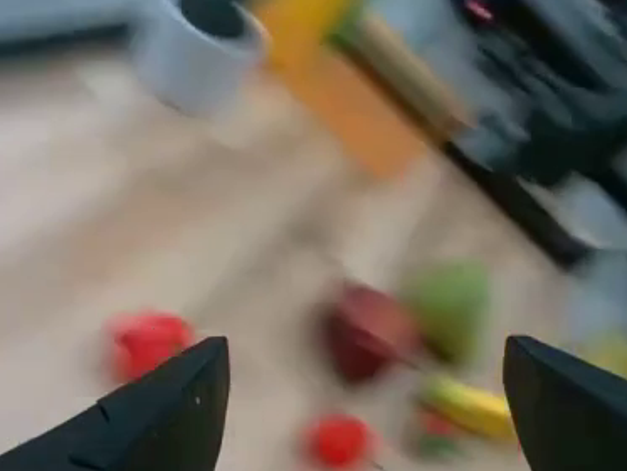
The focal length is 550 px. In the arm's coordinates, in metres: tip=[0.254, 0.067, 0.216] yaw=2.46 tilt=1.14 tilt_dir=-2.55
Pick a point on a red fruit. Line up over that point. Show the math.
Red fruit: pixel (340, 439)
Where the gripper would land: below the picture
Error right in the picture ≈ 0.133 m
Error up in the picture ≈ 0.082 m
Picture right, in the arm's axes = (cos(yaw), sin(yaw)) = (cos(2.46), sin(2.46)) = (-0.777, 0.630)
Picture up, in the arm's axes = (-sin(yaw), cos(yaw)) = (-0.630, -0.777)
Move = error right × picture right + error up × picture up = 0.133 × (-0.777, 0.630) + 0.082 × (-0.630, -0.777) = (-0.155, 0.020) m
Goal = tip + move = (0.254, 0.067) + (-0.155, 0.020) = (0.099, 0.087) m
Length of the move = √((-0.155)² + 0.020²) = 0.156 m
Lined up before moving (within 0.02 m)? 0.156 ≥ 0.02, so no
